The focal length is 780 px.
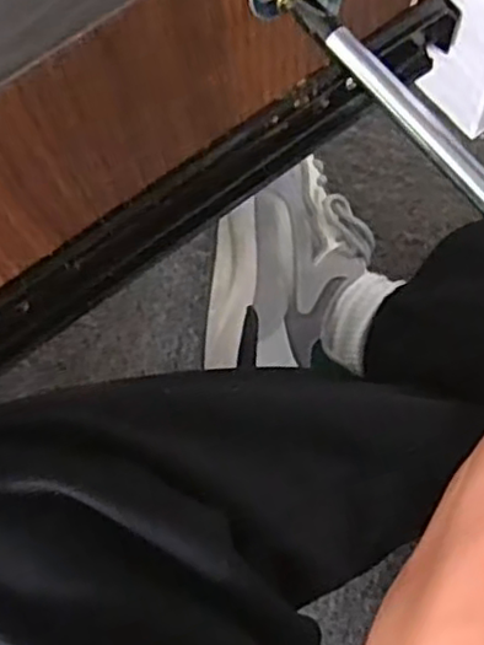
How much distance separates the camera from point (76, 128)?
147 millimetres

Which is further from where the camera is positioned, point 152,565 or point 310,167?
point 310,167

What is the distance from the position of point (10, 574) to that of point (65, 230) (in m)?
0.165

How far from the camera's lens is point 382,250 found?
2.107ft

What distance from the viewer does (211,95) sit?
6.46 inches

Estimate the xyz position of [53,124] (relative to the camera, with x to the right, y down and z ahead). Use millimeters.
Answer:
(-33, -34, 142)

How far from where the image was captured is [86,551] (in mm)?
291

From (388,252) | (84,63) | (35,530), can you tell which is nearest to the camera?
(84,63)

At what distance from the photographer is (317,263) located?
1.803 feet

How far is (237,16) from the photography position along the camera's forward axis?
0.151m

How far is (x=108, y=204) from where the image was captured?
0.169 metres

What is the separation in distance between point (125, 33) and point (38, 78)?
0.017 metres

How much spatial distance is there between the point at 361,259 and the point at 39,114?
44.2cm

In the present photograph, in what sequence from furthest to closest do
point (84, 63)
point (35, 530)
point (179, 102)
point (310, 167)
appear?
point (310, 167) → point (35, 530) → point (179, 102) → point (84, 63)

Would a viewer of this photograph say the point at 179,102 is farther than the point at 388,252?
No

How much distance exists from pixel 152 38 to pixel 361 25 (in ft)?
0.220

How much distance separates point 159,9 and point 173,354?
494mm

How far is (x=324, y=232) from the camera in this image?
1.852 ft

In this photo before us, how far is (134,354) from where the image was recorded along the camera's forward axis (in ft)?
2.059

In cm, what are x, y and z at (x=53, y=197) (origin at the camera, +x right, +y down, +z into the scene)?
(-3.6, -2.4, 15.7)

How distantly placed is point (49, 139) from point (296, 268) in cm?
40.7

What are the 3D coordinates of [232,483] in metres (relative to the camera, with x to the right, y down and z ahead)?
(-0.004, 0.069, 0.328)

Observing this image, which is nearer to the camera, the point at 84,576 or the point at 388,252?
the point at 84,576
